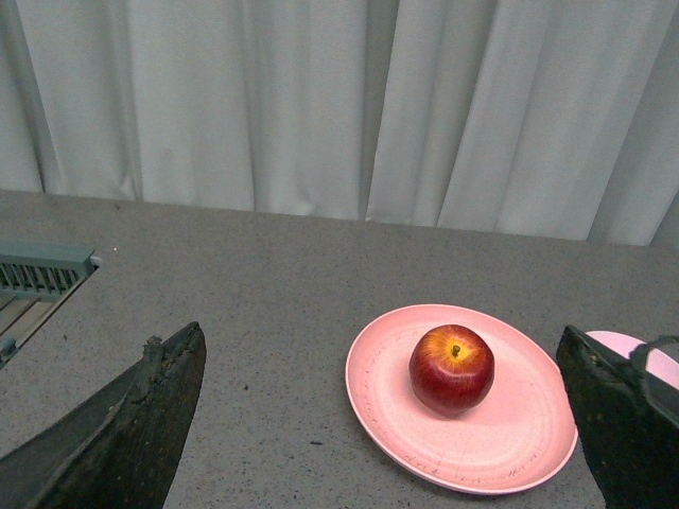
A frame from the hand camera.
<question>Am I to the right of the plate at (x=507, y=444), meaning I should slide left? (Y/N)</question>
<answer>N</answer>
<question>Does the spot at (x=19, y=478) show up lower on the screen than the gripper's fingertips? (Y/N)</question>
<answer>Y.</answer>
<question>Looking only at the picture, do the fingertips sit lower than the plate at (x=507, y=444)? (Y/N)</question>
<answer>N.</answer>
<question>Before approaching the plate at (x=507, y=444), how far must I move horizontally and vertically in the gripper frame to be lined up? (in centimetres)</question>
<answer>Shift 14.7 cm right and 27.6 cm down.</answer>
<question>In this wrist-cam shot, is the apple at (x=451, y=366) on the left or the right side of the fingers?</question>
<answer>I'm going with right.</answer>
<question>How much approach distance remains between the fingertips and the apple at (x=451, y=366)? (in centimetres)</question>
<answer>20.2 cm more.</answer>
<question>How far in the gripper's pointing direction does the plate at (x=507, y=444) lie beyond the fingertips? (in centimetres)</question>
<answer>About 17.3 cm, forward only.</answer>
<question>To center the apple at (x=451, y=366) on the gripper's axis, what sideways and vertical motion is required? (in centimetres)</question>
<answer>The gripper should go 9.1 cm right and 20.5 cm down.</answer>
